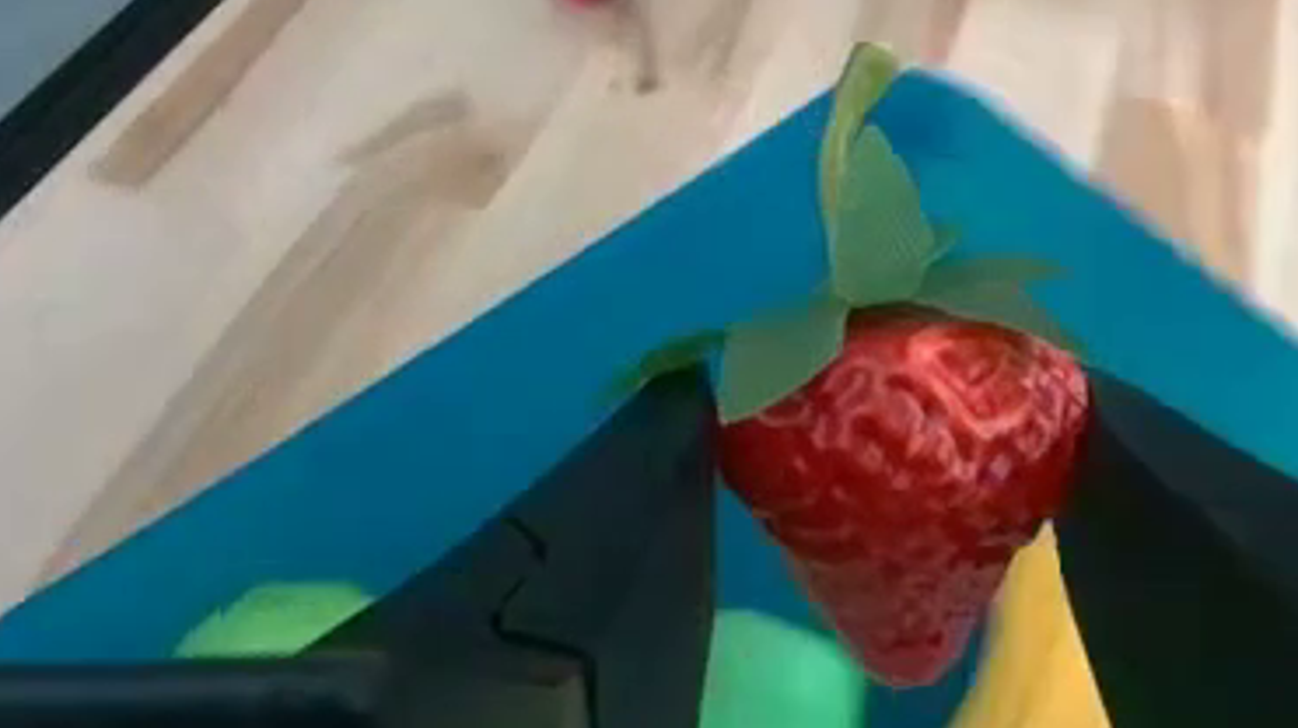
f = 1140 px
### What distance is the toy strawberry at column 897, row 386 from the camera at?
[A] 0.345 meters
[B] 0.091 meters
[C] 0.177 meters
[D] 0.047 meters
B

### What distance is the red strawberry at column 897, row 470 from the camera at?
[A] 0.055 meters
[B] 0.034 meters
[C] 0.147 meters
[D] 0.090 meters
D

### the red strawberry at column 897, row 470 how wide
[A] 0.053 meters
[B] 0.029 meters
B

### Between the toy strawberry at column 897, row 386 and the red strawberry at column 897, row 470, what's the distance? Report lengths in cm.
0.7 centimeters

